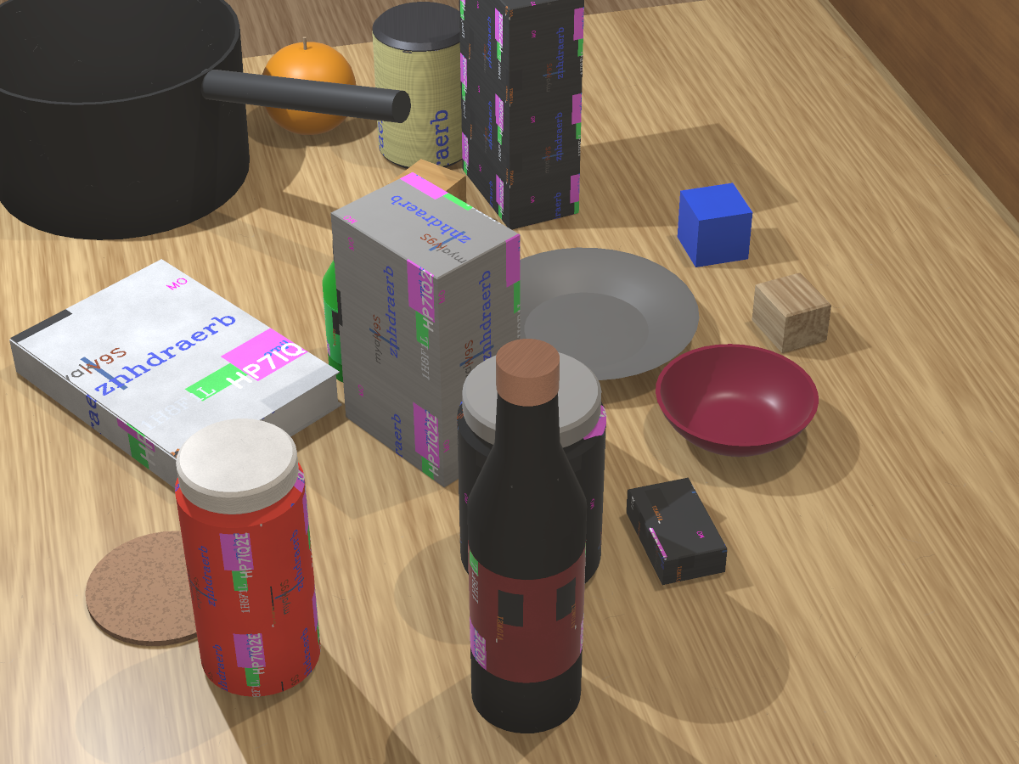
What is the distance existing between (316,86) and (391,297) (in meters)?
0.243

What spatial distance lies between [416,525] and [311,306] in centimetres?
23.7

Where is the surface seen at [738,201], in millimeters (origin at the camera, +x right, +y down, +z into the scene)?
(163, -129, 1320)

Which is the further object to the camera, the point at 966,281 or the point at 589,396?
the point at 966,281

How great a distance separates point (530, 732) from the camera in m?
0.988

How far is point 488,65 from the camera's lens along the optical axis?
4.317 feet

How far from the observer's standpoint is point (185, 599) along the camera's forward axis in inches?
41.80

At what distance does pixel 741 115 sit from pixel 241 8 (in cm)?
168.6

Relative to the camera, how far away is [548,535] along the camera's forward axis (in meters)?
0.903

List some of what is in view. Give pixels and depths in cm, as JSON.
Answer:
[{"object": "box", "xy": [676, 530], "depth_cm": 108.2}, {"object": "plate", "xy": [606, 309], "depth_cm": 128.0}]

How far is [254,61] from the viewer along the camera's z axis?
5.132 ft

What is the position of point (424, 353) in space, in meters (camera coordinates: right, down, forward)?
(-0.050, -0.017, 1.089)

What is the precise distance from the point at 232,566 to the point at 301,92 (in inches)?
17.34

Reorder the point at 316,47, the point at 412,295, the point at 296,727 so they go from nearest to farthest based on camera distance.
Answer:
1. the point at 296,727
2. the point at 412,295
3. the point at 316,47

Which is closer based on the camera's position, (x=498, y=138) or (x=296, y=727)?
(x=296, y=727)

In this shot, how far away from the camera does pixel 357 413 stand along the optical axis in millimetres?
1182

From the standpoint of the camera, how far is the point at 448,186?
1336 mm

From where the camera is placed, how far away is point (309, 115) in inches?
56.36
